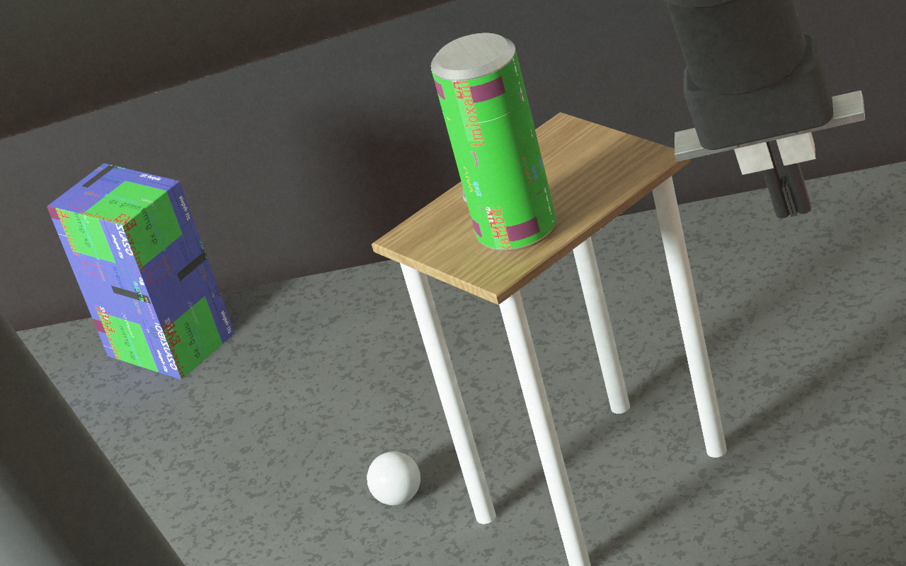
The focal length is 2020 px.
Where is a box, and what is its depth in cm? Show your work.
Pixel: (142, 269)
Edge pixels: (101, 165), (186, 374)
Size in pixels = sqrt((186 - 101)^2 + (374 - 165)^2) = 226 px
Physical size ≈ 19.1 cm
Distance = focal length * physical size / size in pixels = 2020 * 19.1 / 226 = 170.7 cm
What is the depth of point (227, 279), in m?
2.060
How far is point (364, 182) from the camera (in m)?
1.994
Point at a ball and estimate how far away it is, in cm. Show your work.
Pixel: (393, 478)
Edge pixels: (367, 478), (420, 478)
Size in pixels = 420 - 367 = 53 px
Physical size ≈ 3.9 cm
Distance = focal length * physical size / size in pixels = 2020 * 3.9 / 53 = 148.6 cm
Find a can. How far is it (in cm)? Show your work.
Pixel: (494, 141)
Edge pixels: (467, 35), (521, 249)
Size in pixels = sqrt((521 - 467)^2 + (249 - 35)^2) = 221 px
Physical size ≈ 14.0 cm
Distance = focal length * physical size / size in pixels = 2020 * 14.0 / 221 = 128.0 cm
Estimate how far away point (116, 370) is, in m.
1.745
